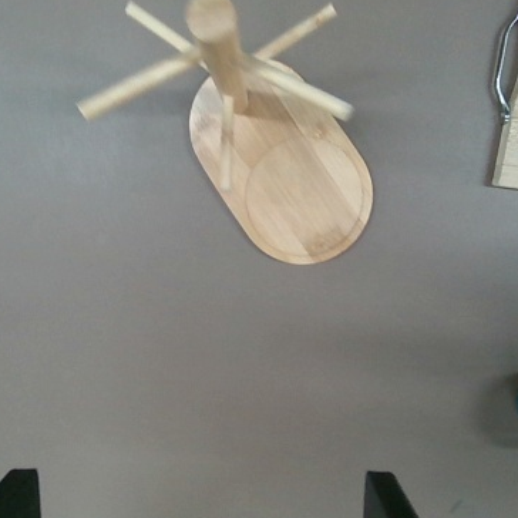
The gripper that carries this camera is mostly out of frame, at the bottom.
distance gripper fingertips→the wooden rack at 268,145? 44.1 centimetres
